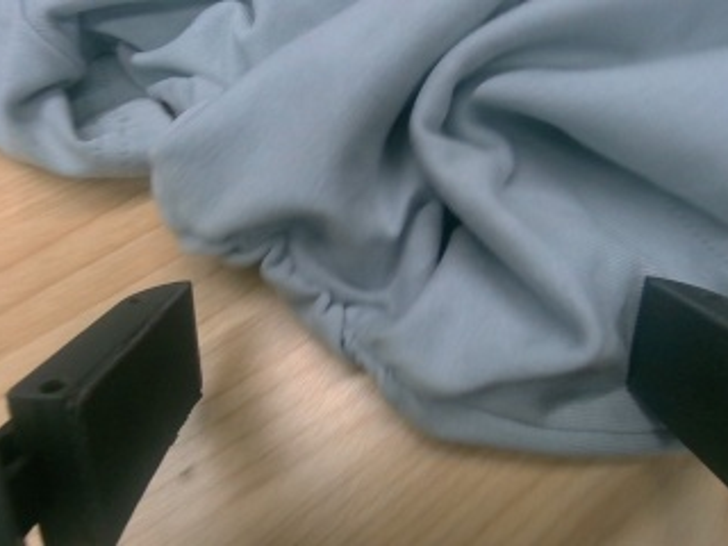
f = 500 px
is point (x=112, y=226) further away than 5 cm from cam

yes

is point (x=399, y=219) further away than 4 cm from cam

yes

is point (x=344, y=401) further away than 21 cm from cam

no

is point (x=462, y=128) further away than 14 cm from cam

no

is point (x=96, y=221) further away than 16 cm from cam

no

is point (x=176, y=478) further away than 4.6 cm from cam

yes

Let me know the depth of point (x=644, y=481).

roughly 9.5 cm

